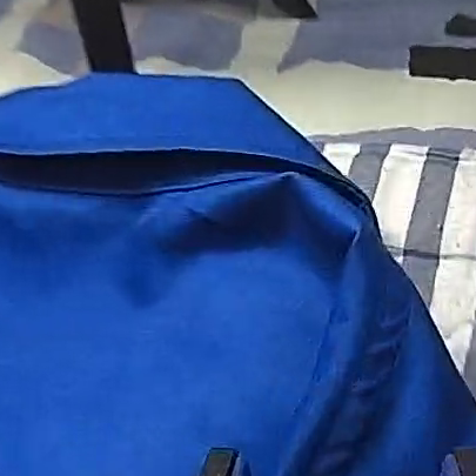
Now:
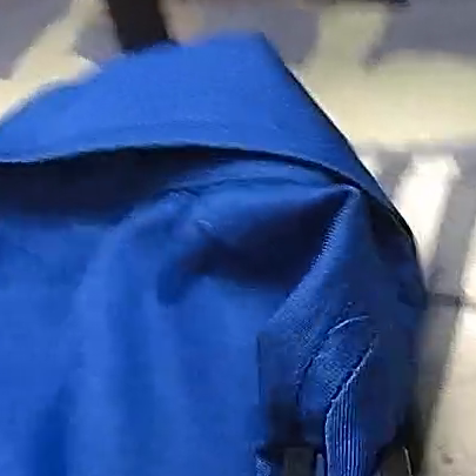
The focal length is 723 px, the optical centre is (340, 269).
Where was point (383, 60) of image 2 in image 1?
[294, 66]
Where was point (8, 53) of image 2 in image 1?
out of view
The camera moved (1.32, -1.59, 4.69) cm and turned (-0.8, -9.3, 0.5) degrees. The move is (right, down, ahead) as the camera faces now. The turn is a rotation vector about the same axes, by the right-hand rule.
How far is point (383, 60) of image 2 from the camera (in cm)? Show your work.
In image 1: (294, 66)
Lens distortion: too large to triangulate
Depth by eye ~ 23.7 cm
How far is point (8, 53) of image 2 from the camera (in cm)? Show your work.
In image 1: out of view, so can't triangulate
Depth by eye ~ 36.4 cm
